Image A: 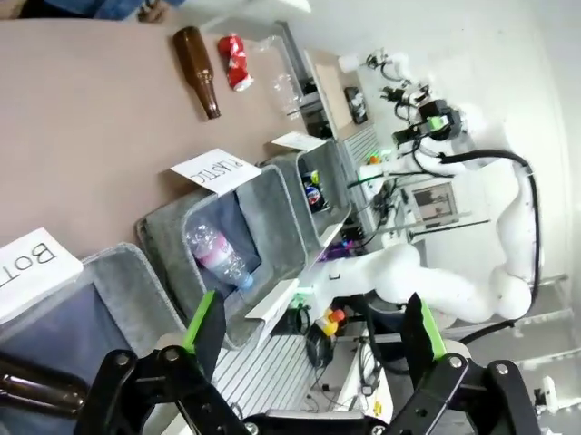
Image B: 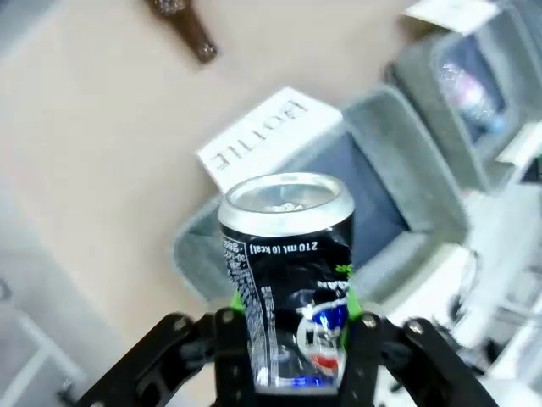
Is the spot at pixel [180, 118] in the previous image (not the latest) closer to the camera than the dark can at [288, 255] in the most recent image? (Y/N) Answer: N
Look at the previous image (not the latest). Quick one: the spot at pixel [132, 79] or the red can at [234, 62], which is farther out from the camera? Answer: red can at [234, 62]
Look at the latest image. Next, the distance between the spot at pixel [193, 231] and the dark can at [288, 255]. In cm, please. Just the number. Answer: 22.8
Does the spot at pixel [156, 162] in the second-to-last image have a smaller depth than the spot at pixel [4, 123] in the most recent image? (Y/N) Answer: N
